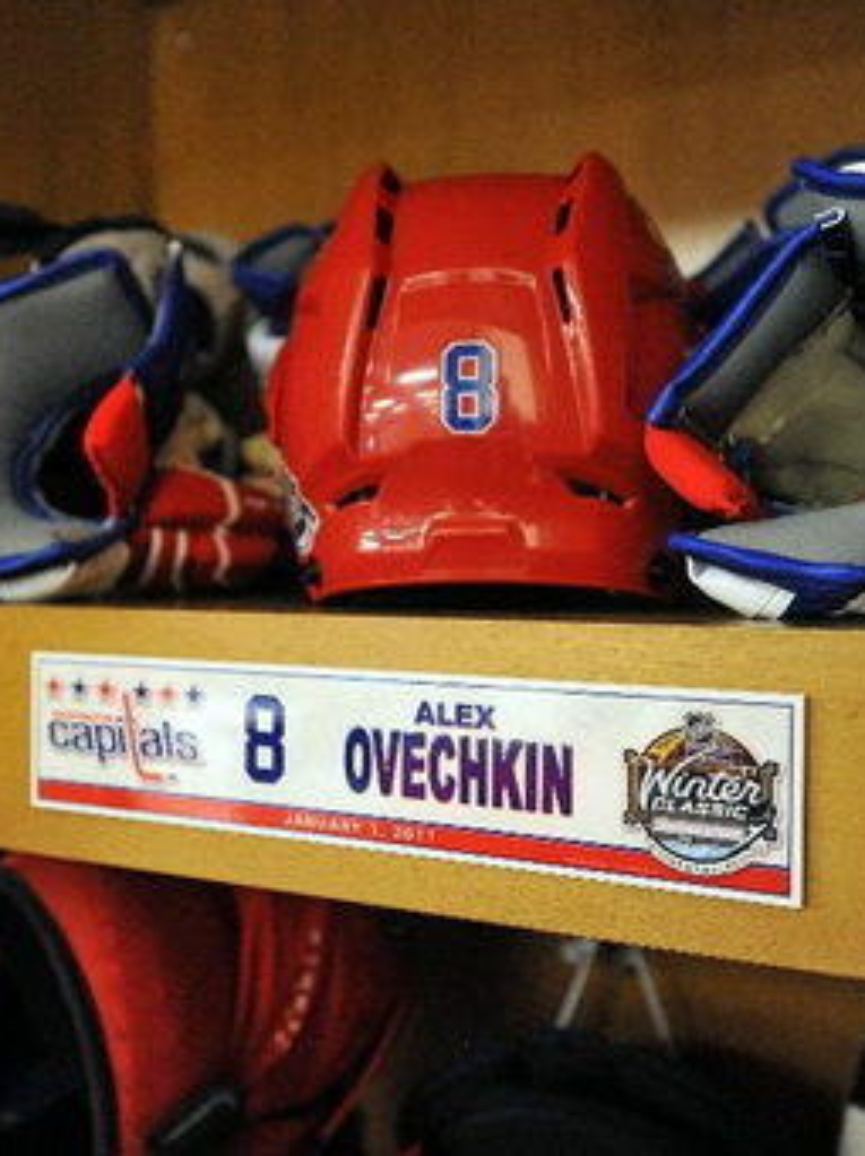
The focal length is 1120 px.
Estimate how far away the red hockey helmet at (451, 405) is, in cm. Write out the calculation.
Edge pixels: (476, 174), (476, 588)
True size ~ 20.3 cm
Apparent size = 588 - 174 = 414 px
Depth = focal length * true size / apparent size = 1120 * 20.3 / 414 = 54.9 cm
